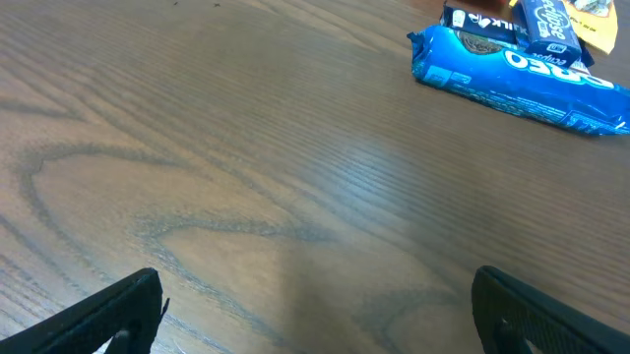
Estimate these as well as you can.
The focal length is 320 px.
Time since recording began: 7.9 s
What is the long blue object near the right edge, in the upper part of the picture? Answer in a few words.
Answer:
A pack of Oreo cookies
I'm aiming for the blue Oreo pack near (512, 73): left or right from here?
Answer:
Right
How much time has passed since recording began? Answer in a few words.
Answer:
7.9 seconds
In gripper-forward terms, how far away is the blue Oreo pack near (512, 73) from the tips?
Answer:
174 millimetres
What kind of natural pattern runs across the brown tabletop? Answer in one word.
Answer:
Woodgrain
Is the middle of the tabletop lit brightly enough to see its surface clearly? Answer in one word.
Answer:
Yes
